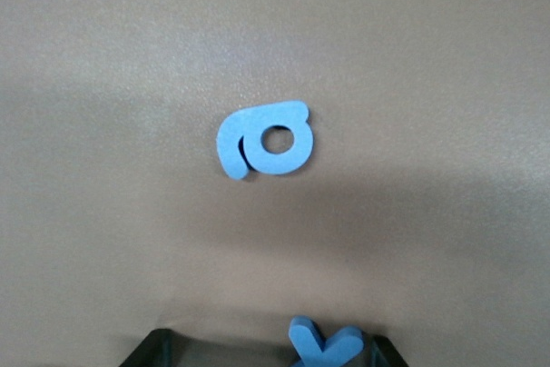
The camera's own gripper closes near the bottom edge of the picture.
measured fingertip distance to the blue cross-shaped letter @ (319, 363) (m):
0.036
